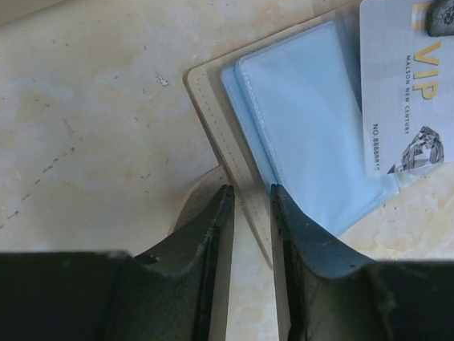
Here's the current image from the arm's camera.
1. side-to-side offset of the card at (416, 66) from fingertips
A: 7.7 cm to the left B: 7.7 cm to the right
B
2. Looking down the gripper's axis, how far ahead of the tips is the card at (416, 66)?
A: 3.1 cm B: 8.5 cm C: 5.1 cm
C
